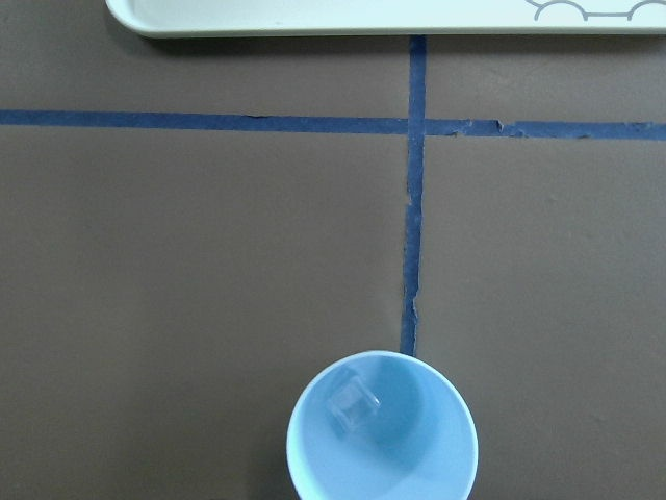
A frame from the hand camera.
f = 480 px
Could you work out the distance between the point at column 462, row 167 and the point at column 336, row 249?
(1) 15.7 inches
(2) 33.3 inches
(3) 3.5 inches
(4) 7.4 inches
(3) 3.5 inches
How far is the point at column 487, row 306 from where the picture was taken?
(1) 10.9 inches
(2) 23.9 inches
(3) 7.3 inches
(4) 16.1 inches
(1) 10.9 inches
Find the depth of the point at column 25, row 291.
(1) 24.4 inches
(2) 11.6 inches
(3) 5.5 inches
(2) 11.6 inches
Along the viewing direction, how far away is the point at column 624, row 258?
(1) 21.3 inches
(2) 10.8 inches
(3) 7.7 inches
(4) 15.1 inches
(2) 10.8 inches
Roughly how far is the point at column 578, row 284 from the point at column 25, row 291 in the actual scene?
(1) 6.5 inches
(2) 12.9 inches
(2) 12.9 inches
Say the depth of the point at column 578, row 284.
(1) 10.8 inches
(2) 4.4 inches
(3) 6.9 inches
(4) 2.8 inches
(1) 10.8 inches
